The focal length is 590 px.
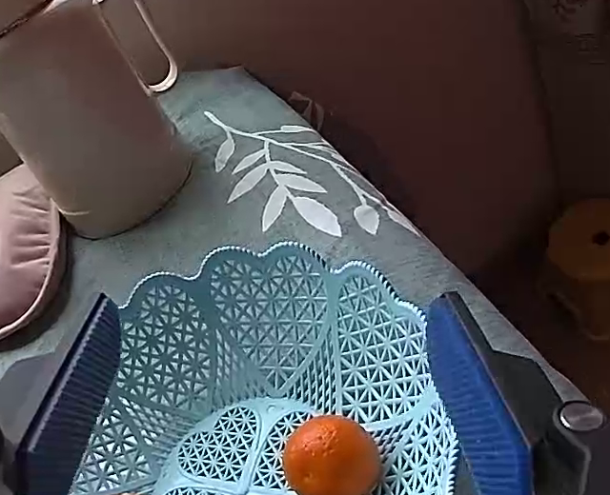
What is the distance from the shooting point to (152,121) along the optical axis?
0.45 meters

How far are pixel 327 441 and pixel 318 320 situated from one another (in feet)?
0.24

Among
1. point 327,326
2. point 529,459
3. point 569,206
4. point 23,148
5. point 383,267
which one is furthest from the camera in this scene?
point 569,206

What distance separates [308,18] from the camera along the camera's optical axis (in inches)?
28.55

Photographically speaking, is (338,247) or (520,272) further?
(520,272)

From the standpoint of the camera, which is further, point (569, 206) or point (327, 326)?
point (569, 206)

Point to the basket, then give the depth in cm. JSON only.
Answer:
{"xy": [275, 323], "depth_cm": 29.7}

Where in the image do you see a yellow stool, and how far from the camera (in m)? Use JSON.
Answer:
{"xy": [603, 278], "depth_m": 0.902}

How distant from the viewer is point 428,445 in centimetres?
21.2

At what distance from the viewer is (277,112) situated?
0.51m

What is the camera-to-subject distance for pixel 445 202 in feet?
3.24

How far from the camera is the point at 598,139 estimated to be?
88.9 centimetres

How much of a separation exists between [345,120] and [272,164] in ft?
1.40

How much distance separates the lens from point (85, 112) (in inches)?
15.88

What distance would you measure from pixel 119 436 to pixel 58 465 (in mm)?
225

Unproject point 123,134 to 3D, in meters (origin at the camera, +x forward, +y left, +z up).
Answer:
(0.428, 0.139, 0.085)

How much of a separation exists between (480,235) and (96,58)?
2.743 ft

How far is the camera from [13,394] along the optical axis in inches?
3.55

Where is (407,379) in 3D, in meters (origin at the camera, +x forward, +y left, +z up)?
(0.238, -0.043, -0.055)
